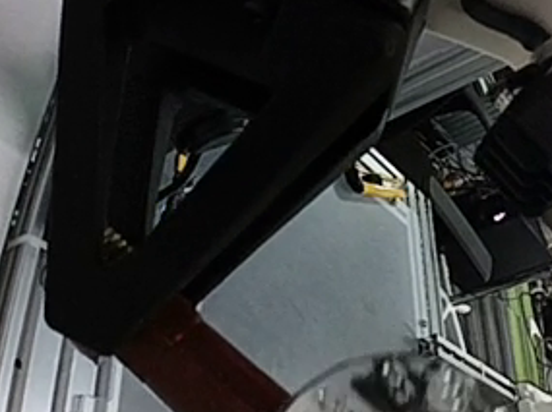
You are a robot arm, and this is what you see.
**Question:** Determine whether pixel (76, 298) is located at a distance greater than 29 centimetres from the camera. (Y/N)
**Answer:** N

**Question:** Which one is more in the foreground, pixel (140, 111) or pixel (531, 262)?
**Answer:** pixel (140, 111)

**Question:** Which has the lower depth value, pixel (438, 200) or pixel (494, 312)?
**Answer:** pixel (438, 200)

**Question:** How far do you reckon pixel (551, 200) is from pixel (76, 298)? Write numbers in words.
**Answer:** ten centimetres

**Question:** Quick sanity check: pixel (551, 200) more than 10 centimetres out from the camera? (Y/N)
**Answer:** Y

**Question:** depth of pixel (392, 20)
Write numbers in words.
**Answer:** eleven centimetres

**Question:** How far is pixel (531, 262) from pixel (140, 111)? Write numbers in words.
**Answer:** two hundred sixty-two centimetres

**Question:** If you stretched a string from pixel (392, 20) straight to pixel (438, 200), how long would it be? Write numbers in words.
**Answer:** one hundred nine centimetres

